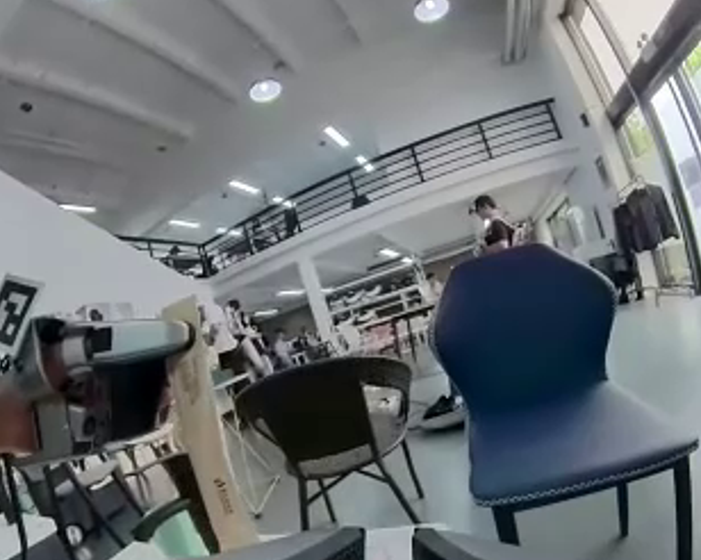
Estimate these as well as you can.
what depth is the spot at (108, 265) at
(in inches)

154.3 inches

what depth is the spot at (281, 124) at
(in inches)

271.5 inches

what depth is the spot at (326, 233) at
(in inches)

263.0 inches

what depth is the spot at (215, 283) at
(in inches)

296.2 inches

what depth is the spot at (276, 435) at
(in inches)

33.1 inches

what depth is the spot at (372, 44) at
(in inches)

243.1 inches

